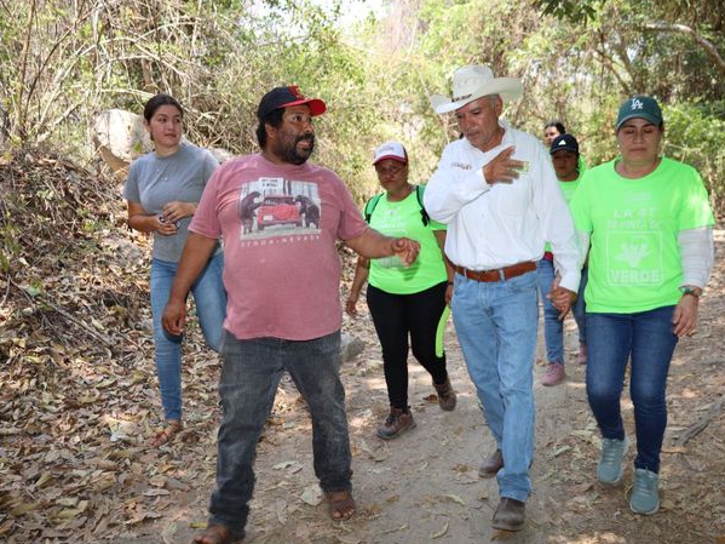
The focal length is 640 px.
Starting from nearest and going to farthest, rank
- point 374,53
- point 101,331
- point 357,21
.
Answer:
point 101,331, point 357,21, point 374,53

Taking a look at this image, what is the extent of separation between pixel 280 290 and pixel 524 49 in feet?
42.9

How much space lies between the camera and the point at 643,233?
3383mm

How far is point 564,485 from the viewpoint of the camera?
3.95 metres

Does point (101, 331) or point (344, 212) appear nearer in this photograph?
point (344, 212)

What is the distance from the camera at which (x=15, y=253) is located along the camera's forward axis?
6.07 metres

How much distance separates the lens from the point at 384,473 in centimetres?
434

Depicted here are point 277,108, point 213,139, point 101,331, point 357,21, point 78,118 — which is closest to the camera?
point 277,108

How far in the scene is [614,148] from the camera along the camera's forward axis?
49.5ft

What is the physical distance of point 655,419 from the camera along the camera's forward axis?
3.45m

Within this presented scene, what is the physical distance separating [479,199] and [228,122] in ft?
23.1

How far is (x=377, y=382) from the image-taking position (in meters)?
6.26

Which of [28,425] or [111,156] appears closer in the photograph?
[28,425]

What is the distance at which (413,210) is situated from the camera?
4616 mm

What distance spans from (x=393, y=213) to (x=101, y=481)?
2.69 metres

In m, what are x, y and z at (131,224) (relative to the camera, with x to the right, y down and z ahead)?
(-1.60, -0.33, 4.41)

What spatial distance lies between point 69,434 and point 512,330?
3.28 m

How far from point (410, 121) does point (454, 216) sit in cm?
1297

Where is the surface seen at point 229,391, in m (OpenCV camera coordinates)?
(-0.69, 0.62, 3.28)

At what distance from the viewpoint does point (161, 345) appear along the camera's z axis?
4426mm

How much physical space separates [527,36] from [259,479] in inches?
515

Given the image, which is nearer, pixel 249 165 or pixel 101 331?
pixel 249 165

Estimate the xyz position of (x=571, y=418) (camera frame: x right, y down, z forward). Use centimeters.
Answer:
(163, 114, 493)
